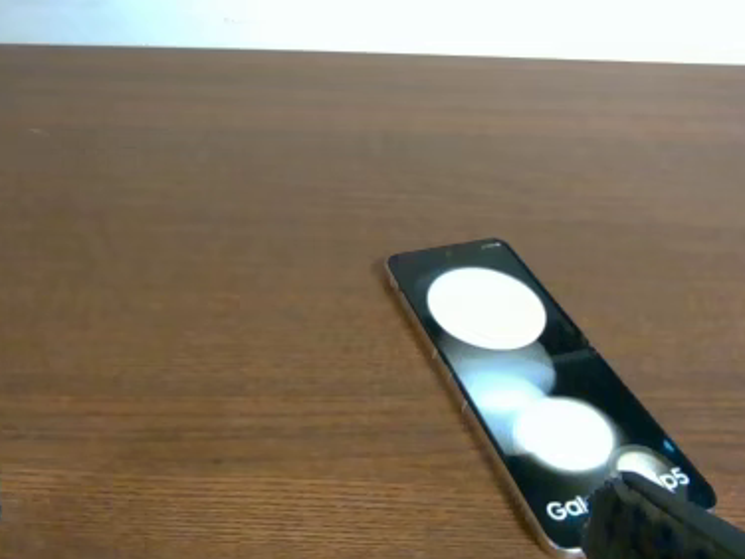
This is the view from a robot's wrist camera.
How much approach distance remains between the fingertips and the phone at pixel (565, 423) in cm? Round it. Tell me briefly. 14 centimeters forward.
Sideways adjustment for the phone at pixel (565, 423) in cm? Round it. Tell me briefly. Probably 11 centimeters right.
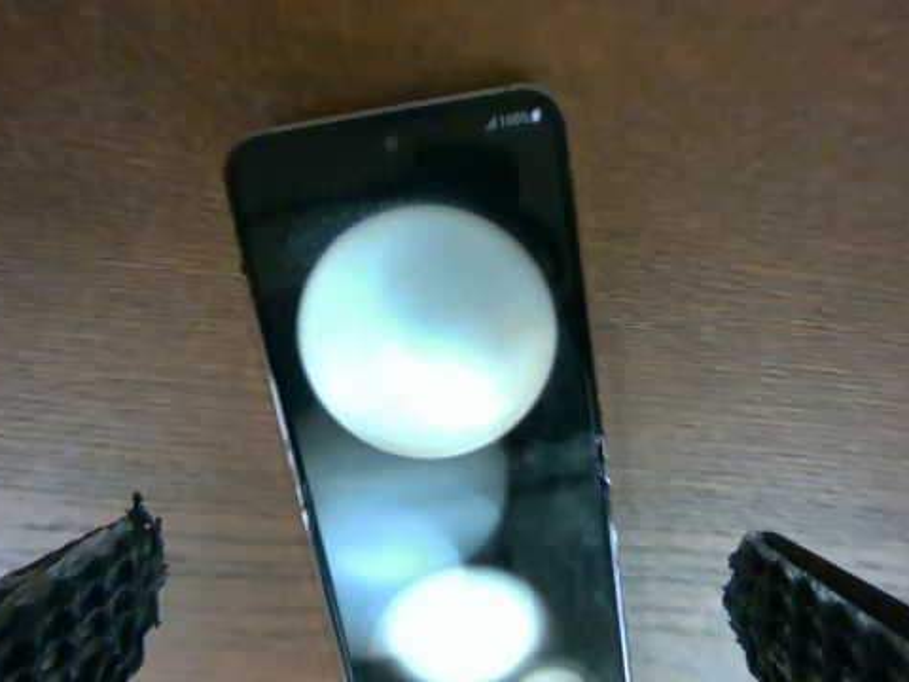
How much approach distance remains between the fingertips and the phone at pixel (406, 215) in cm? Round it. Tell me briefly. 6 centimeters forward.
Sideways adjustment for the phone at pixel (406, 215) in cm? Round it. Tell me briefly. Probably 1 centimeter left.
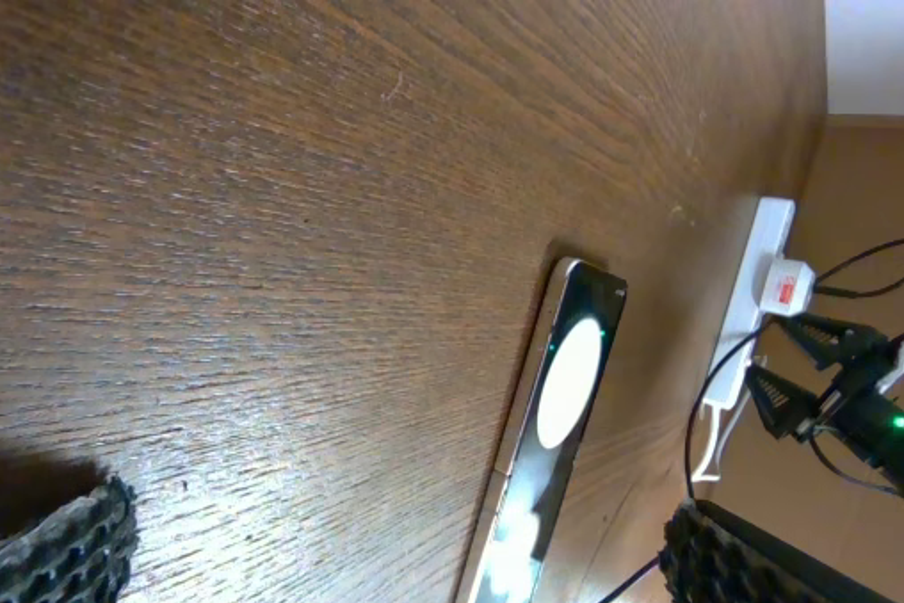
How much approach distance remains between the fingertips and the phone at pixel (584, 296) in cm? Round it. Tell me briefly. 13 centimeters forward.
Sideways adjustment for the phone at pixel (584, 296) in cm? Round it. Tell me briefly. Probably 7 centimeters right.
